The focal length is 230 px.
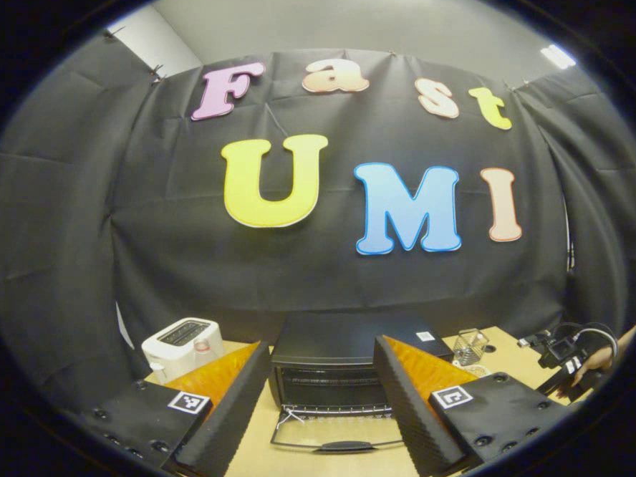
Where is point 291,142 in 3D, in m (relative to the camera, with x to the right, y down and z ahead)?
(-0.084, -0.344, 0.663)

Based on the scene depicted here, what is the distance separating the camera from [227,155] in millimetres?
665

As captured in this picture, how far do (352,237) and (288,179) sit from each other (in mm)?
279

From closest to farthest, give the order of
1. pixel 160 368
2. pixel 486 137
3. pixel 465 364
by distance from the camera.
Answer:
pixel 160 368 < pixel 465 364 < pixel 486 137

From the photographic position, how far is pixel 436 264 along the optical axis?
650 millimetres

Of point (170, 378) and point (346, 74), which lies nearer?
point (170, 378)

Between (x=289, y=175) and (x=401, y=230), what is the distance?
0.389 meters

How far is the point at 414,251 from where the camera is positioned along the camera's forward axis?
65.3 centimetres

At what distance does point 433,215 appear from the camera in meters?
0.651

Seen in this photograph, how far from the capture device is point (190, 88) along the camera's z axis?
0.671m

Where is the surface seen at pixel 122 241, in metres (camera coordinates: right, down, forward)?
(-0.772, 0.009, 0.657)

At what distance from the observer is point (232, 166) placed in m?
0.664

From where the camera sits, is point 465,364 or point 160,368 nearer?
point 160,368

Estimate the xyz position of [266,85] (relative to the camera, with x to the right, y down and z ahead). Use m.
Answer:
(-0.195, -0.665, 0.674)

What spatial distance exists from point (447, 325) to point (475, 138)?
791mm

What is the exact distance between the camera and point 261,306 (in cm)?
66.6

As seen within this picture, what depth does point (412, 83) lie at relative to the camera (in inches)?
25.36

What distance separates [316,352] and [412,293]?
0.414 m

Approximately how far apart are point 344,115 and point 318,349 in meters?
0.756

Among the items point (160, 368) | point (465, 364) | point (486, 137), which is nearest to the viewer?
point (160, 368)

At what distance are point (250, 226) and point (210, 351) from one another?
42.0cm

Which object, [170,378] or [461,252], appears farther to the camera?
[461,252]

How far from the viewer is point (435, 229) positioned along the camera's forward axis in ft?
2.139
